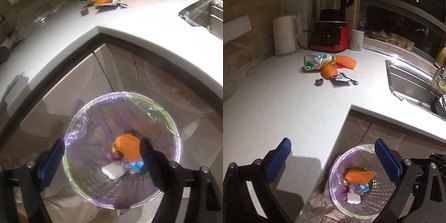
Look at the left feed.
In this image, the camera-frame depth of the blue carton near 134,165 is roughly 39.0 centimeters.
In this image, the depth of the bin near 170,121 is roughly 22.4 centimeters.
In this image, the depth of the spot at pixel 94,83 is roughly 29.9 centimeters.
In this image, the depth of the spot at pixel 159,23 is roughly 14.1 centimeters.
